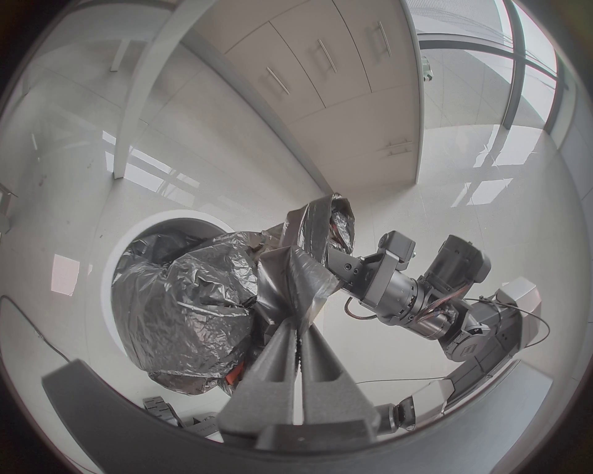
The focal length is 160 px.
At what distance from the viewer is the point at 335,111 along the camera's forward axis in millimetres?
628

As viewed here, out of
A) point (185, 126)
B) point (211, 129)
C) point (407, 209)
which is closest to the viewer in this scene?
point (185, 126)

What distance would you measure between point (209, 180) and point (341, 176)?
921 mm

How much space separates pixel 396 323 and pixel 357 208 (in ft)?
3.945

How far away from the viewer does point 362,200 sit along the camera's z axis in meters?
1.229

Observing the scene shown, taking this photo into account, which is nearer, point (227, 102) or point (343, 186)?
point (227, 102)

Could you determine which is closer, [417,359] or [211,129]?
[211,129]

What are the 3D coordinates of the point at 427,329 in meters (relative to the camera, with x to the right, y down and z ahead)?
(0.158, 0.110, 0.141)

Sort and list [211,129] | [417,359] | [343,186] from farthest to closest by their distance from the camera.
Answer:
1. [343,186]
2. [417,359]
3. [211,129]

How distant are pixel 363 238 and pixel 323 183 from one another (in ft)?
1.792

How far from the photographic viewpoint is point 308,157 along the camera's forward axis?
38.84 inches

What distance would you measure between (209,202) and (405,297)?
21.32 inches

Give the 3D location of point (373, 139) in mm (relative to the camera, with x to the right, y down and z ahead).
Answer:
(434, -543, 752)

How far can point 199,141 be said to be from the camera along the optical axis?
437 millimetres

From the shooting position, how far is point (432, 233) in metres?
0.882

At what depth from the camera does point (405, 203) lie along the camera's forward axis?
1.033m

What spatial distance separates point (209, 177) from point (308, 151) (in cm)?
64.8

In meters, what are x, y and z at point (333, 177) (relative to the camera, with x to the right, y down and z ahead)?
(0.277, -0.444, 1.123)

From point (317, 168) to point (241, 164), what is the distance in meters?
0.598

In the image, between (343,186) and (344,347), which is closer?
(344,347)

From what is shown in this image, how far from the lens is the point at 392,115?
1.918ft

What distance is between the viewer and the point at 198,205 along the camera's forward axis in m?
0.435

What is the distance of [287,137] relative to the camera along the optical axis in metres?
0.847
